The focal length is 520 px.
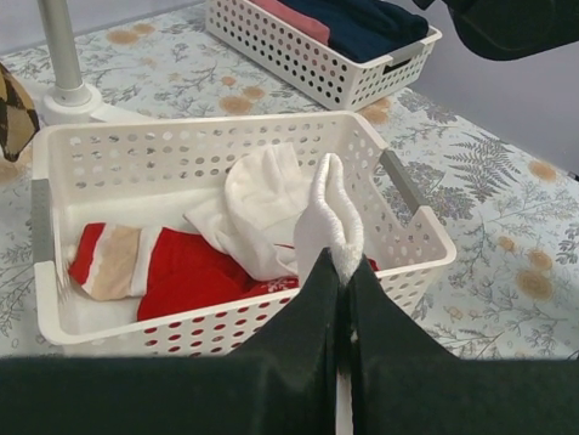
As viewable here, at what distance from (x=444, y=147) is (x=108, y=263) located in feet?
1.421

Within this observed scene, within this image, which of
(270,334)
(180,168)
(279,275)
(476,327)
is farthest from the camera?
(180,168)

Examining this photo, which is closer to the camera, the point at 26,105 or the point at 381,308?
the point at 381,308

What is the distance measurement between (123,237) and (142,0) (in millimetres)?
477

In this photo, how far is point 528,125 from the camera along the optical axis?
0.754m

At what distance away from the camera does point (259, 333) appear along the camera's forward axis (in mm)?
90

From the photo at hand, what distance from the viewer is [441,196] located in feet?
1.945

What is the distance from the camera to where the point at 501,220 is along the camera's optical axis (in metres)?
0.578

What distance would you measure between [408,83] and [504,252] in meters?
0.330

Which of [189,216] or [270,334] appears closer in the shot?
[270,334]

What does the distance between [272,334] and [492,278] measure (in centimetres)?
47.1

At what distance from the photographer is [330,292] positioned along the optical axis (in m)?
0.113

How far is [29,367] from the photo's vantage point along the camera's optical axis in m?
0.037

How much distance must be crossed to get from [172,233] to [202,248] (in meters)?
0.030

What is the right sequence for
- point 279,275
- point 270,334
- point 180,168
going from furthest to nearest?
point 180,168
point 279,275
point 270,334

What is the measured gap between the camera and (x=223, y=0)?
716mm

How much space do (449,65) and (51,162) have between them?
594mm

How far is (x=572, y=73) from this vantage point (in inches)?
26.69

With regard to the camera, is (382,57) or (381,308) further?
(382,57)

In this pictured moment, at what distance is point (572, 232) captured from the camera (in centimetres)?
58.1

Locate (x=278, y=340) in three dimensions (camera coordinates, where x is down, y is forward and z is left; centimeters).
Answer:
(2.0, 8.7, 0.1)

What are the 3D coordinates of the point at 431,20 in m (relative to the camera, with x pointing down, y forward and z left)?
(-0.303, 0.769, -0.218)

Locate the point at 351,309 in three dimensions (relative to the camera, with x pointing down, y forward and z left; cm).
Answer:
(1.8, 10.3, -1.2)
